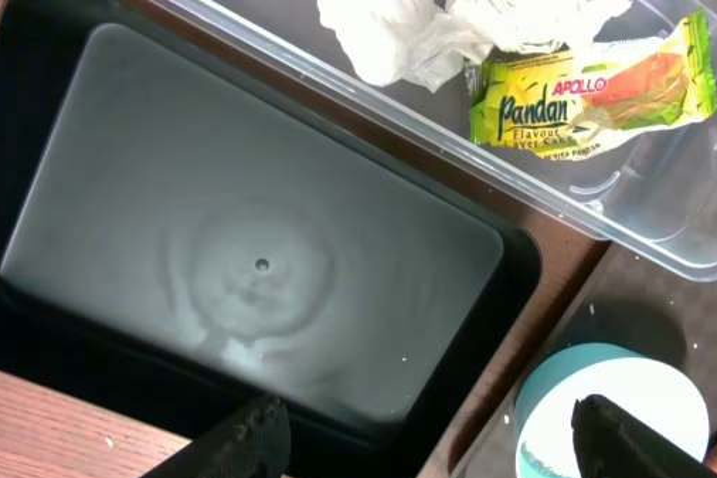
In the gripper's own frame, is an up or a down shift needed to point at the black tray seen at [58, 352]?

down

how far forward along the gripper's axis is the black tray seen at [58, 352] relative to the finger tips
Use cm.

13 centimetres

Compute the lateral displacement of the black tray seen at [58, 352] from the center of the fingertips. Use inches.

8 inches to the left

